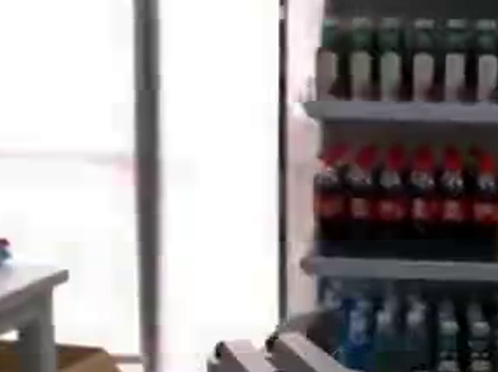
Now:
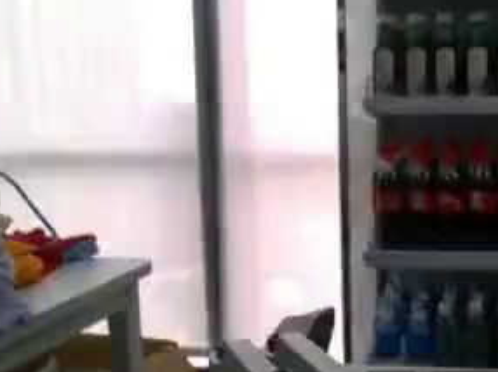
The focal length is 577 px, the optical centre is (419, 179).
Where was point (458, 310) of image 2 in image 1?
[398, 320]
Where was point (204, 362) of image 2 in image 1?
[139, 370]
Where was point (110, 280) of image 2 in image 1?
[19, 289]
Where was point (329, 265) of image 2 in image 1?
[265, 272]
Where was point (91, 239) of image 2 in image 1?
[2, 243]
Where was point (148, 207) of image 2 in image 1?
[78, 207]
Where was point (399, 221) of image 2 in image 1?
[340, 229]
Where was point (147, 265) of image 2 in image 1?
[64, 272]
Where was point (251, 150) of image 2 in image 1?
[190, 150]
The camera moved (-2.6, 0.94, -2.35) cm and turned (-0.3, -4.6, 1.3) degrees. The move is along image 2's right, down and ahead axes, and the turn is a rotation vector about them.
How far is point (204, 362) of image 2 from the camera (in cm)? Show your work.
Match in image 1: (139, 370)
Lens distortion: small
With the camera's turn undone = (139, 370) rotated by (0.3, 4.6, -1.3) degrees = (199, 366)
Shift in x = 199 - 204 = -5 px, too small to triangulate
Depth by eye: about 205.8 cm
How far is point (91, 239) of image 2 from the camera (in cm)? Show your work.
Match in image 1: (2, 243)
Lens distortion: too large to triangulate
Depth by eye: about 108.1 cm
